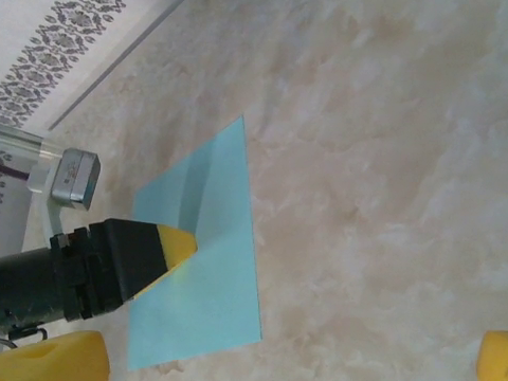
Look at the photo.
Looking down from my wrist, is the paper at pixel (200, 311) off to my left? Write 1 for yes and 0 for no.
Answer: 1
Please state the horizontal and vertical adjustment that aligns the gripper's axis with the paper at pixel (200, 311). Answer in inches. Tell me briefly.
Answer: The gripper should go 3.0in left and 6.7in down.
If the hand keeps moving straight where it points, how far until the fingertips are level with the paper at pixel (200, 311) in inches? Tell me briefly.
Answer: It's 8.2in.
